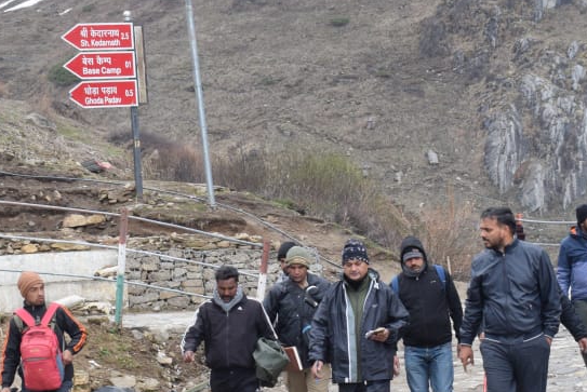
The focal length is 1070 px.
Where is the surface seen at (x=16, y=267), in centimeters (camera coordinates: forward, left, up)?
(1511, 390, -101)

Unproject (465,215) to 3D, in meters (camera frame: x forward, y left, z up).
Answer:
(31.20, -5.01, -0.57)

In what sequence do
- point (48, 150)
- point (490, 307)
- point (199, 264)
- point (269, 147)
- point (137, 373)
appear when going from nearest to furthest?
point (490, 307), point (137, 373), point (199, 264), point (48, 150), point (269, 147)

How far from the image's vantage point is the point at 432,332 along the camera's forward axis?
25.4 feet

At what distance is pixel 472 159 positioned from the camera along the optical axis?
4833cm

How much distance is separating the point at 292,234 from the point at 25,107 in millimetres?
16480

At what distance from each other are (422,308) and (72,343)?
2567mm

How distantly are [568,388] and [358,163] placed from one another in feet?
117

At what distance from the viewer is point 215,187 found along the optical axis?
24435mm

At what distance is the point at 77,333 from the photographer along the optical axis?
7.90 meters

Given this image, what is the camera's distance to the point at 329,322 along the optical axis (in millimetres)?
7550

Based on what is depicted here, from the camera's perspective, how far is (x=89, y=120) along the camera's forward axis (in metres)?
47.9

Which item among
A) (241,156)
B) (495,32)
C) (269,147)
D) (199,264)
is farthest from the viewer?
(495,32)

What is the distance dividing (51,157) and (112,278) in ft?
29.2

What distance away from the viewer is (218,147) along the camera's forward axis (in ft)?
149

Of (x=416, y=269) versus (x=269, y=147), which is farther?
(x=269, y=147)

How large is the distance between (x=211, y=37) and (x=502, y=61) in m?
15.9

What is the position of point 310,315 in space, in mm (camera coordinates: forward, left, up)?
(8086, -131, -910)

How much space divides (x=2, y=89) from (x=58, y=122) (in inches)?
375

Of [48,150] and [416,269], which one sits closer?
[416,269]

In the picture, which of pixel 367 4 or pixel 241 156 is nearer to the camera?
pixel 241 156

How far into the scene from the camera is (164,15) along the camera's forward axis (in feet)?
203

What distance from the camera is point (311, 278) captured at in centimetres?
841
